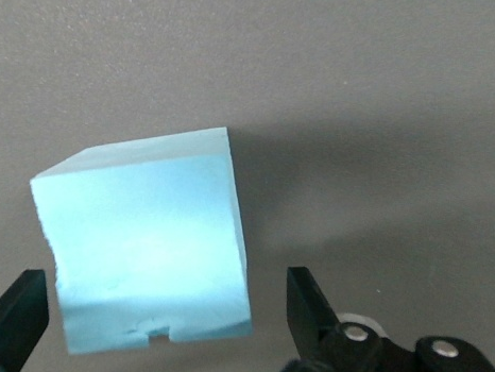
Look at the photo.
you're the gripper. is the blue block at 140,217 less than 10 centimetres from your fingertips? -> Yes.
